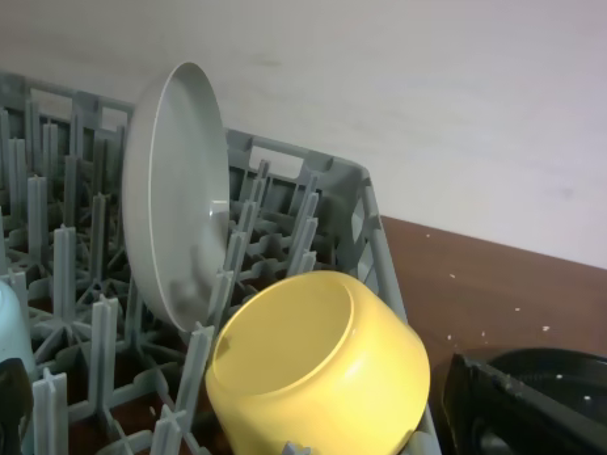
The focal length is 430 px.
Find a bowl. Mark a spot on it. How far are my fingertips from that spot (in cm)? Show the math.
Where the fingertips would meet: pixel (236, 379), depth ≈ 9.5 cm
Bowl: pixel (325, 366), depth ≈ 18.2 cm
Ahead = object depth - fingertip depth = 18.2 - 9.5 = 8.7 cm
Right of the fingertips ≈ 3.7 cm
Down from the fingertips ≈ 2.5 cm
Straight-line distance = sqrt(ahead^2 + right^2 + down^2) = sqrt(8.7^2 + 3.7^2 + 2.5^2) = 9.8 cm
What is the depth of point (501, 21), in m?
0.501
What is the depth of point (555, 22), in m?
0.496
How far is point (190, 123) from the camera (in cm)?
33.0
